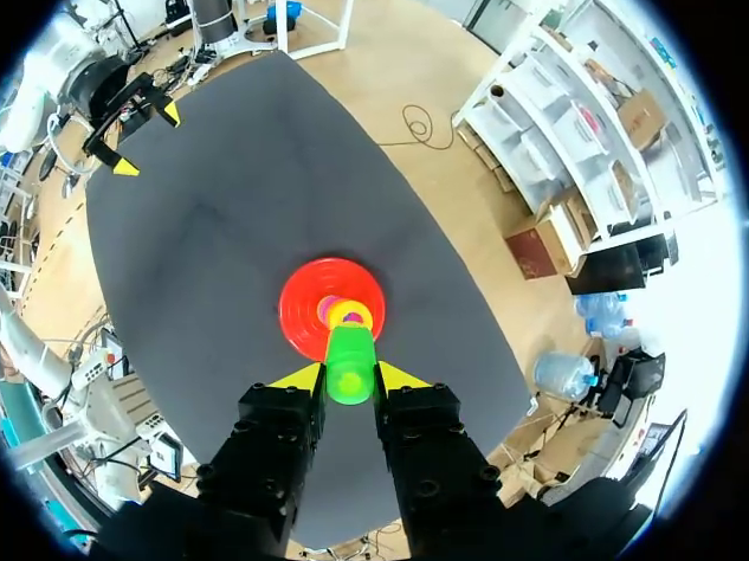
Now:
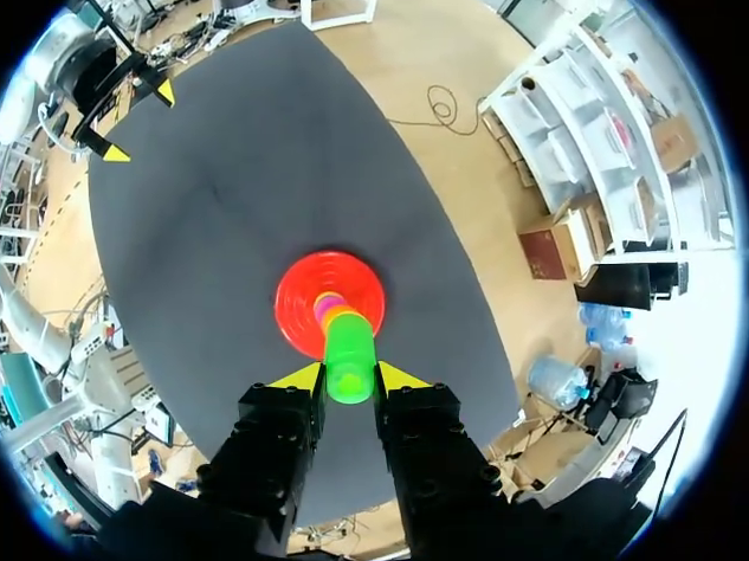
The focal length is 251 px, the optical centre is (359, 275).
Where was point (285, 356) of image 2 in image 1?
[290, 362]
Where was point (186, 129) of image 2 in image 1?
[182, 154]
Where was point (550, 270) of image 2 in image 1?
[540, 268]
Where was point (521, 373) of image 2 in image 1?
[527, 372]
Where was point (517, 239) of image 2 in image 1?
[504, 243]
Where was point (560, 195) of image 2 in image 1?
[540, 195]
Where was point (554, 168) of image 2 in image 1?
[531, 169]
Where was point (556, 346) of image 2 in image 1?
[557, 341]
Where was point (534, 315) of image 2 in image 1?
[530, 315]
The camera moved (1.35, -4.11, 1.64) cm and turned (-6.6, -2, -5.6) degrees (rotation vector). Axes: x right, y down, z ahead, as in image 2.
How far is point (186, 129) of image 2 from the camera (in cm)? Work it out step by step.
Match in image 1: (182, 154)
Lens distortion: too large to triangulate
Depth ≈ 35.5 cm
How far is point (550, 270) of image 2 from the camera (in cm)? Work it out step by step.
Match in image 1: (540, 268)
Lens distortion: too large to triangulate
Depth ≈ 110.0 cm
